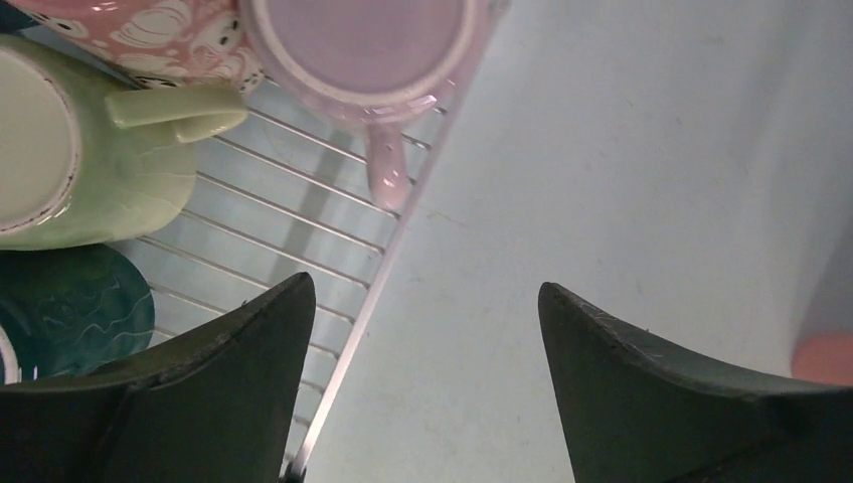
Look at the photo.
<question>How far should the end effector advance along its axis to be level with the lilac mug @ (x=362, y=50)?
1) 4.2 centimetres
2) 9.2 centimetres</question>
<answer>2)</answer>
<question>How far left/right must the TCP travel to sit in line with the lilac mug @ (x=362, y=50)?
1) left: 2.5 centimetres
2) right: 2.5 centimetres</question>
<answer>1)</answer>
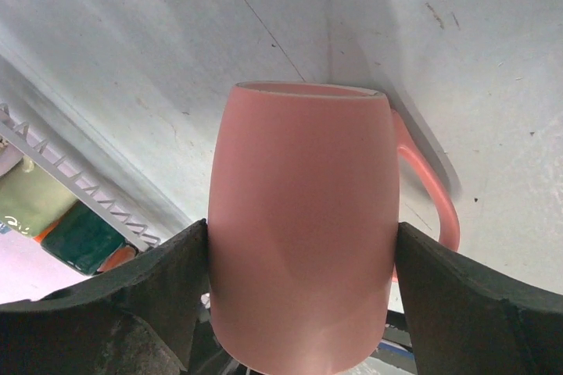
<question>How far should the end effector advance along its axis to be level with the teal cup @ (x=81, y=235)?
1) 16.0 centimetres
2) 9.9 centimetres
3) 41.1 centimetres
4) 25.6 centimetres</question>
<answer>1)</answer>
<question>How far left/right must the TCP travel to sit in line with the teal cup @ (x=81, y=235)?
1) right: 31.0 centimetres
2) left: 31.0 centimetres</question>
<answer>2)</answer>
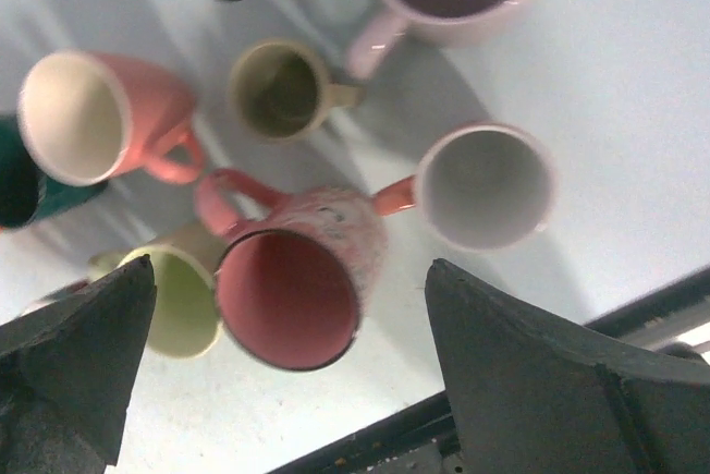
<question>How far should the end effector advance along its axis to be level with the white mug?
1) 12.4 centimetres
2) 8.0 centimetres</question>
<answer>1)</answer>
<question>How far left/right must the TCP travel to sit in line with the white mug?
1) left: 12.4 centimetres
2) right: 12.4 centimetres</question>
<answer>2)</answer>
